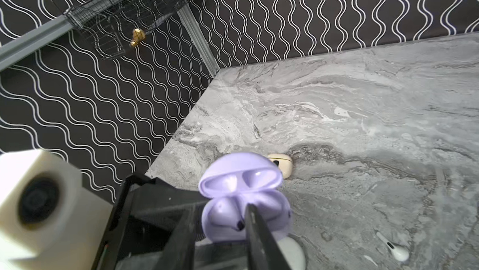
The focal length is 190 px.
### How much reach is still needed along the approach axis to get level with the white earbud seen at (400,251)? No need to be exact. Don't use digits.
Six centimetres

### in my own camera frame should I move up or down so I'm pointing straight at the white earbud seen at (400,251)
Down

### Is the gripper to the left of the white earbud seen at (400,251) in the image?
Yes

